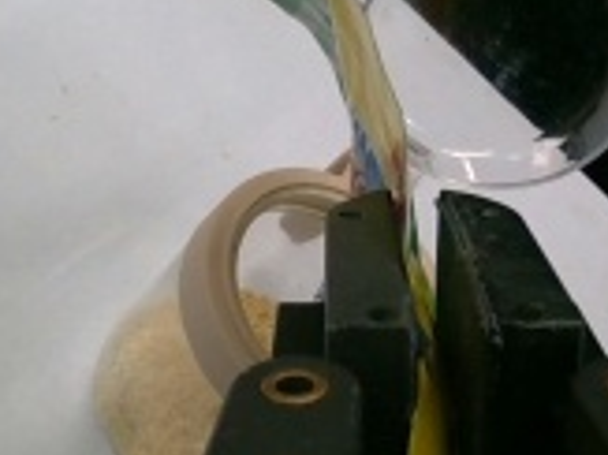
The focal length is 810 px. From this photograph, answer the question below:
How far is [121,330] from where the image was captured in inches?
11.28

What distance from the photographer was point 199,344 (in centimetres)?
20.7

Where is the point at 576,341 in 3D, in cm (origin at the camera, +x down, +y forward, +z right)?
(1.1, 7.8, 2.7)

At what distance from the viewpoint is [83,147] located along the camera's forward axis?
31.6 cm

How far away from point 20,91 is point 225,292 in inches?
6.14

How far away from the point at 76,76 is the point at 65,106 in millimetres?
17

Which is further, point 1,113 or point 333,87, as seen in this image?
point 333,87

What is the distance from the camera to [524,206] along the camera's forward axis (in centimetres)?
43.6

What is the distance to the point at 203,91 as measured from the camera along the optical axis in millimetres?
361

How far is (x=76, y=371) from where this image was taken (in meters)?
0.272

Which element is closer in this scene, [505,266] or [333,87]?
[505,266]

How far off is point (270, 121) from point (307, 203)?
0.142 meters

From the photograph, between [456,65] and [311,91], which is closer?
[456,65]

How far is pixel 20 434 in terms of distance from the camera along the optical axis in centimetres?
25.3

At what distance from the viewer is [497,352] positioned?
7.9cm

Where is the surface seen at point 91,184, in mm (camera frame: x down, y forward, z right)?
(-16, 309, -80)

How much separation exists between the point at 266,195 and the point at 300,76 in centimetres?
18.4

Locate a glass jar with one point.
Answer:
(188,363)
